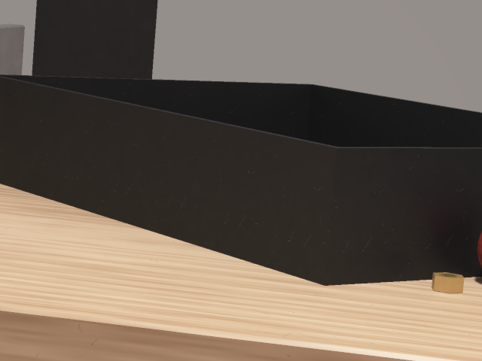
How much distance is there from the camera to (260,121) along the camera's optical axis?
138.6 cm

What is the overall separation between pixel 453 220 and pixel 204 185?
5.87 inches

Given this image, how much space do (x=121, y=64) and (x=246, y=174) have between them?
328.8 centimetres

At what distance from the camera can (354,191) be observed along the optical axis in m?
0.934

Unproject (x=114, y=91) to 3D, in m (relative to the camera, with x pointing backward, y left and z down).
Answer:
(-1.301, 0.095, -0.067)

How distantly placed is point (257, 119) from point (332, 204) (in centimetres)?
46.3

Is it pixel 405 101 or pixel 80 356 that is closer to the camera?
pixel 80 356

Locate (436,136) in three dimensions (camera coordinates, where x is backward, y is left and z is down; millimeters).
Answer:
(-1291, -146, -33)

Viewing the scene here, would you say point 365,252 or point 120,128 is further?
point 120,128

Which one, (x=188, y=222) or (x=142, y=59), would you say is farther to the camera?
(x=142, y=59)

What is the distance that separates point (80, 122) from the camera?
44.70 inches

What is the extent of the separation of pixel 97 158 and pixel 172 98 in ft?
0.733

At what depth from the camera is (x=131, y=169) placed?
42.75 inches

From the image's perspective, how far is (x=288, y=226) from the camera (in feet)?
3.138

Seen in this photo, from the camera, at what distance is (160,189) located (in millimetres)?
1060

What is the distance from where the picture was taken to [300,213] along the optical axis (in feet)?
3.109

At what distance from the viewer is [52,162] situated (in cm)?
116.5
